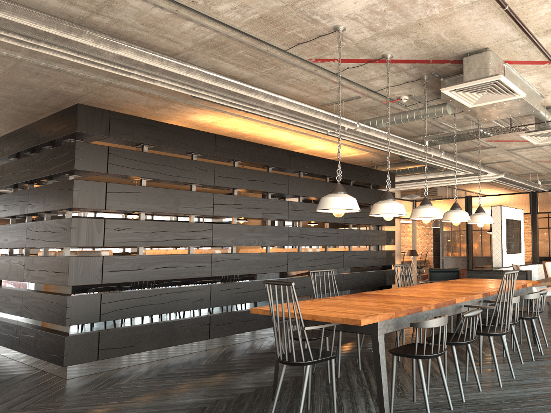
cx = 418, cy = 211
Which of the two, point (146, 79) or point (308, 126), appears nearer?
point (146, 79)

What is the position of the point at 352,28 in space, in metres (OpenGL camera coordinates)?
(-0.55, 1.53, -3.77)

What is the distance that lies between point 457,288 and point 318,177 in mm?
3608

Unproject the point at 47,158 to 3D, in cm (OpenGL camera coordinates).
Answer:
(-405, 58, -489)

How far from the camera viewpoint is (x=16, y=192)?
536 cm

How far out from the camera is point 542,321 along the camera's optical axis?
7.49 meters

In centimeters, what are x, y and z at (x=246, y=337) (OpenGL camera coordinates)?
(-232, -172, -607)

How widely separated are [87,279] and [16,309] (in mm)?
1440

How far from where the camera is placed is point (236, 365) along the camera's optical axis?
4848 mm

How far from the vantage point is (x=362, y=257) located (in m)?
8.10

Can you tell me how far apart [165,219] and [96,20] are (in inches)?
551

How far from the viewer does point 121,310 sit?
476 centimetres

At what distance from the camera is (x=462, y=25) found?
3730 mm

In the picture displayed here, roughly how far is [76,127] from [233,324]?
289 centimetres

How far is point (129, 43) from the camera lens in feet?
10.9

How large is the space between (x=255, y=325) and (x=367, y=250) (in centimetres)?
258

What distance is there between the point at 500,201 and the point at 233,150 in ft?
27.1

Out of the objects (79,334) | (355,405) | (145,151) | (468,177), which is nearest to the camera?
(355,405)

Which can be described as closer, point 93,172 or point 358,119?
point 93,172

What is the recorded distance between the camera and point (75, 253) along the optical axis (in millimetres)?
5258

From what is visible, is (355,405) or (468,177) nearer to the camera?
(355,405)

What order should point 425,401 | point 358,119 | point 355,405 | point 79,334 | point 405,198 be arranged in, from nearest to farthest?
point 425,401
point 355,405
point 79,334
point 358,119
point 405,198

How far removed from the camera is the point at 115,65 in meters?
3.56
